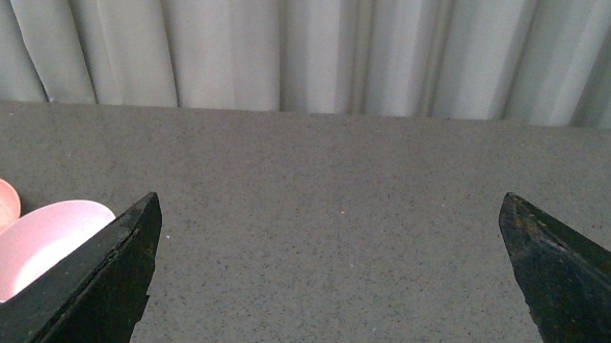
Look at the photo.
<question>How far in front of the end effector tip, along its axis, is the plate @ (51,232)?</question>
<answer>23.3 cm</answer>
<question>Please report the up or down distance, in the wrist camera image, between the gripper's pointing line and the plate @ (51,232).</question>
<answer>25.9 cm down</answer>
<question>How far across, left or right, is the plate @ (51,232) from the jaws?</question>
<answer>25.9 cm to the left</answer>
